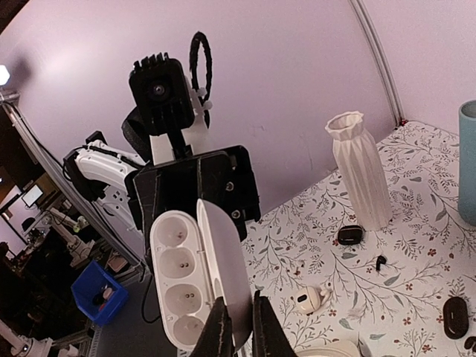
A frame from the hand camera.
* **Euclidean distance to the ribbed white vase @ (x=361, y=168) from fingertips (inches):** 14.6
